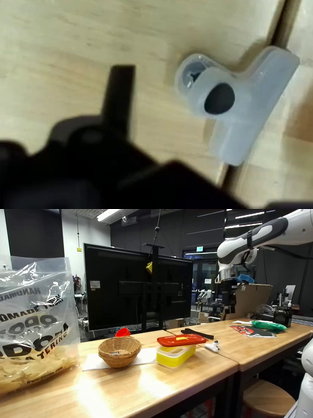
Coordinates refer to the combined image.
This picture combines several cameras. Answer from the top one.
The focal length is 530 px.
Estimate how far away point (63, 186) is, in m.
0.110
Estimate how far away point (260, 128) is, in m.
0.357
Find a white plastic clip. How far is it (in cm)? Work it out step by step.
Pixel: (255, 104)
Edges: (179, 65), (269, 115)
Apparent size = √((269 − 179)² + (115 − 65)²) = 103 px
Real size ≈ 6.9 cm
Depth = focal length × real size / apparent size = 530 × 6.9 / 103 = 35.5 cm
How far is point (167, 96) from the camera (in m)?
0.369
